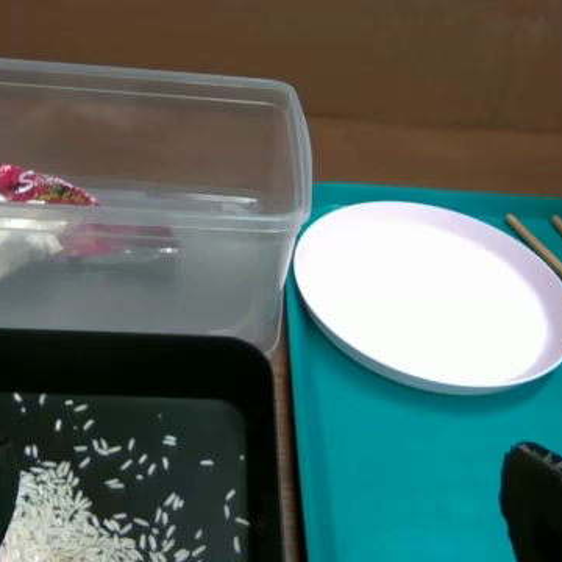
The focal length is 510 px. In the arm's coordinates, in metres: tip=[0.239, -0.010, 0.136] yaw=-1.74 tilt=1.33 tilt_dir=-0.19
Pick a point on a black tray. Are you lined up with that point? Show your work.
Black tray: at (161, 384)
Spot straight below the gripper: below the image
Offset right in the image ≈ -0.041 m
Offset up in the image ≈ 0.120 m
Image right, in the arm's axes = (cos(yaw), sin(yaw)) = (cos(-1.74), sin(-1.74)) = (-0.168, -0.986)
Image up, in the arm's axes = (-sin(yaw), cos(yaw)) = (0.986, -0.168)
Move = offset right × image right + offset up × image up = -0.041 × (-0.168, -0.986) + 0.120 × (0.986, -0.168) = (0.125, 0.020) m
Goal = tip + move = (0.239, -0.010) + (0.125, 0.020) = (0.364, 0.010) m
Length of the move = √(0.125² + 0.020²) = 0.127 m
Lined up (within 0.02 m)? 0.127 ≥ 0.02, so no
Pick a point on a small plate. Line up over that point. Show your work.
Small plate: at (436, 298)
Spot straight below the gripper: below the image
Offset right in the image ≈ 0.133 m
Offset up in the image ≈ 0.211 m
Image right, in the arm's axes = (cos(yaw), sin(yaw)) = (cos(-1.74), sin(-1.74)) = (-0.168, -0.986)
Image up, in the arm's axes = (-sin(yaw), cos(yaw)) = (0.986, -0.168)
Move = offset right × image right + offset up × image up = 0.133 × (-0.168, -0.986) + 0.211 × (0.986, -0.168) = (0.186, -0.167) m
Goal = tip + move = (0.239, -0.010) + (0.186, -0.167) = (0.425, -0.177) m
Length of the move = √(0.186² + (-0.167)²) = 0.250 m
Lined up before moving (within 0.02 m)? 0.250 ≥ 0.02, so no
